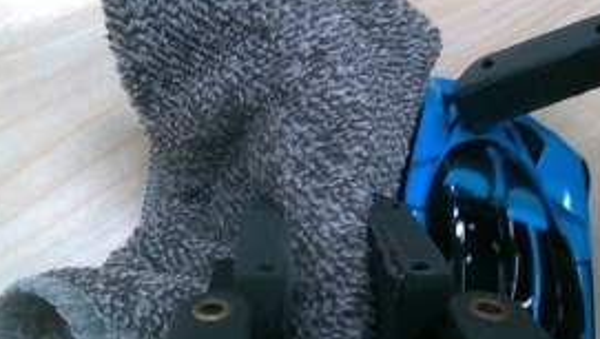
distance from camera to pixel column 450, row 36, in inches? 8 in
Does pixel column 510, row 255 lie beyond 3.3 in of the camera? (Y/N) Y
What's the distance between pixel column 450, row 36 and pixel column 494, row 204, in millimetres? 100 mm
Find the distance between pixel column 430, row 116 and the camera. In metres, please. 0.15 m
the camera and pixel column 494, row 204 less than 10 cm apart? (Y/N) N
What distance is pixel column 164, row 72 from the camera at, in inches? 4 in
